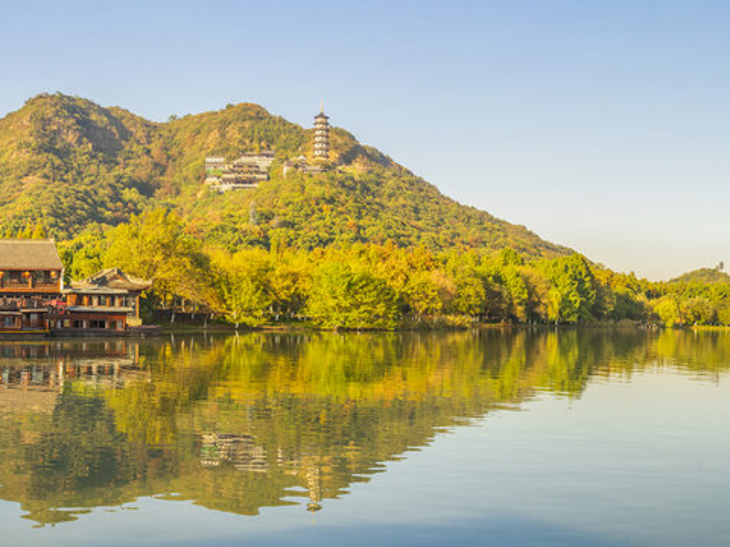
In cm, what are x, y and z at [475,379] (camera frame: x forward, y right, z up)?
(4626, 602, -577)

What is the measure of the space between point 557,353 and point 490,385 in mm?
31810

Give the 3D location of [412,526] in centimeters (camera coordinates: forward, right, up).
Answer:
(1679, 95, -500)

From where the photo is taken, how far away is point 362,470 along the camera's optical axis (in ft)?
71.1

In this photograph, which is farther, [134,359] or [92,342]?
[92,342]

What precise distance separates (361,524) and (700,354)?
2666 inches

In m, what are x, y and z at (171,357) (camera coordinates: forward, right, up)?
(58.17, -13.08, -5.71)

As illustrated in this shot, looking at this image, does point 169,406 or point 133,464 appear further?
point 169,406

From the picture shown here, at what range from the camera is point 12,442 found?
24.6 m

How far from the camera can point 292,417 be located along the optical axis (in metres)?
30.2

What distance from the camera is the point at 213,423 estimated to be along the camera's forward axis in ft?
93.8

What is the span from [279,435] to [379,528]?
10.2 m

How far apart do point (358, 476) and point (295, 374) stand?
25.9m

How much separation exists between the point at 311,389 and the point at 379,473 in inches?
707

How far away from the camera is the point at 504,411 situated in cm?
3315

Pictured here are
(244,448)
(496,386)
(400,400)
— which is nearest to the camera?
(244,448)

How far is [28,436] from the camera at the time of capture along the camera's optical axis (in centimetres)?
2561

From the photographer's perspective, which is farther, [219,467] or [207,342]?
[207,342]

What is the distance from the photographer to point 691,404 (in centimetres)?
3707

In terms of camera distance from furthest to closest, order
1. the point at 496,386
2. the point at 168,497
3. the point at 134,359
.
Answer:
the point at 134,359
the point at 496,386
the point at 168,497

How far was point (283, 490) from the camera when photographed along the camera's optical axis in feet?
63.6

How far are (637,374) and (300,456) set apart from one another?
114 feet

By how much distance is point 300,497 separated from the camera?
18.7 metres
